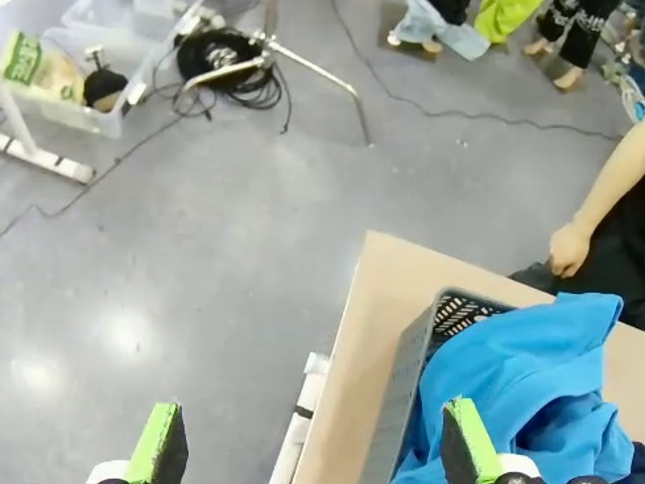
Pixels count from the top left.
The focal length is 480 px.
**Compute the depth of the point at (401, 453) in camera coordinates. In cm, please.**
43.6 centimetres

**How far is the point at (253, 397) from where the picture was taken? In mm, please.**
1343 millimetres

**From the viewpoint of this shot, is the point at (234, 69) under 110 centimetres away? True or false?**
false

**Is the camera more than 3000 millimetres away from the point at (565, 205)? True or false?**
false

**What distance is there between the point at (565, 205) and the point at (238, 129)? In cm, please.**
137.9 centimetres

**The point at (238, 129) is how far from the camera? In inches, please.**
67.5 inches

